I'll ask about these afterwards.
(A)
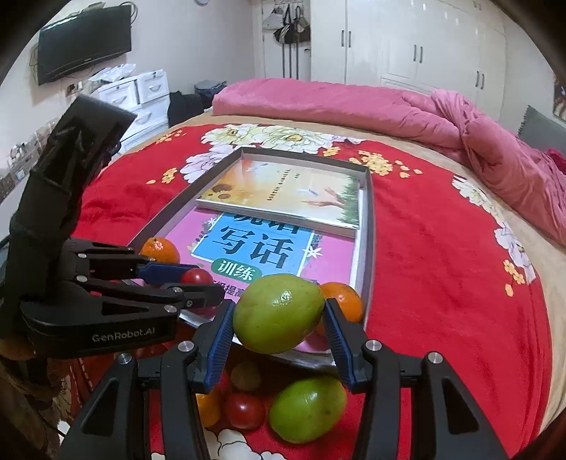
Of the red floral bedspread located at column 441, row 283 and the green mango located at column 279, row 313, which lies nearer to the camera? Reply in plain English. Depth-wise, of the red floral bedspread located at column 441, row 283 and the green mango located at column 279, row 313, the nearer is the green mango.
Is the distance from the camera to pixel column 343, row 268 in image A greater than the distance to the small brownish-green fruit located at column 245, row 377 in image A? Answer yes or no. yes
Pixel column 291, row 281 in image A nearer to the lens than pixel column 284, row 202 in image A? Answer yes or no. yes
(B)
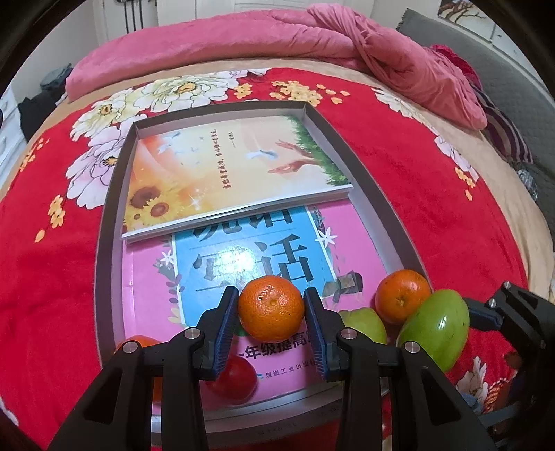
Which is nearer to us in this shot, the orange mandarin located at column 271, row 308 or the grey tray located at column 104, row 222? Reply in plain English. Comparing the orange mandarin located at column 271, row 308 and the grey tray located at column 104, row 222, the smaller distance from the camera belongs to the orange mandarin.
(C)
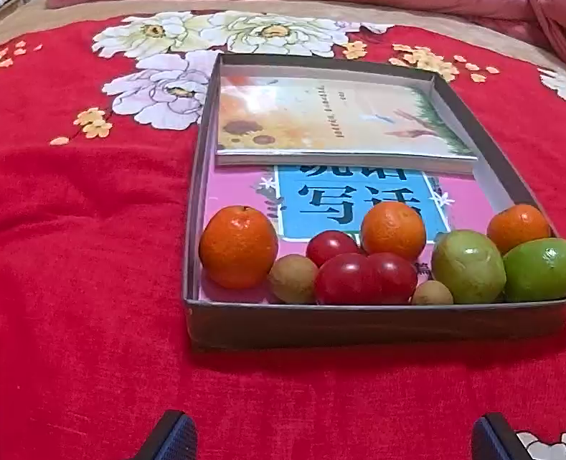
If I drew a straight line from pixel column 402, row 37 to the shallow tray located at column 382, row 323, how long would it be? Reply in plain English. Straight-line distance, pixel column 402, row 37 to the shallow tray located at column 382, row 323: 459 mm.
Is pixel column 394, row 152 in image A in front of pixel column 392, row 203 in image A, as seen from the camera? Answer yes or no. no
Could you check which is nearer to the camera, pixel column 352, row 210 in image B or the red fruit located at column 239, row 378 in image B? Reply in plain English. Of pixel column 352, row 210 in image B and the red fruit located at column 239, row 378 in image B, the lower depth value goes to the red fruit located at column 239, row 378 in image B.
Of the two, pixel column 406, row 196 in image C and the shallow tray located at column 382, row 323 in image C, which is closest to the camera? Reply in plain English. Pixel column 406, row 196 in image C and the shallow tray located at column 382, row 323 in image C differ in depth, and the closer of them is the shallow tray located at column 382, row 323 in image C.
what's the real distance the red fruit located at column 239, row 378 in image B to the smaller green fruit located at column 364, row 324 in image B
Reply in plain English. In the real scene, the red fruit located at column 239, row 378 in image B and the smaller green fruit located at column 364, row 324 in image B are separated by 74 mm, point to point.
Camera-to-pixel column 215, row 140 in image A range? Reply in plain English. The distance between the lens and pixel column 215, row 140 in image A is 431 mm.
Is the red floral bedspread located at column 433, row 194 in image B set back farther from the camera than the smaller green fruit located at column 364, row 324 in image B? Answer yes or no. yes
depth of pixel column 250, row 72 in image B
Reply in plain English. Along the camera's viewing axis, pixel column 250, row 72 in image B is 308 mm out.
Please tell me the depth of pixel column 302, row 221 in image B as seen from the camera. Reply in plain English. Judging by eye, pixel column 302, row 221 in image B is 175 mm from the camera.
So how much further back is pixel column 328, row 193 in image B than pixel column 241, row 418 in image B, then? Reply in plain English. Pixel column 328, row 193 in image B is more remote from the camera than pixel column 241, row 418 in image B by 81 mm.
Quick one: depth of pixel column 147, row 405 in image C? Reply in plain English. Pixel column 147, row 405 in image C sits 184 mm from the camera.
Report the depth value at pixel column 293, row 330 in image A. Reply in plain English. The estimated depth of pixel column 293, row 330 in image A from the camera is 97 mm.
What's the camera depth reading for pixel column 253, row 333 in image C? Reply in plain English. In camera coordinates, pixel column 253, row 333 in image C has a depth of 203 mm.
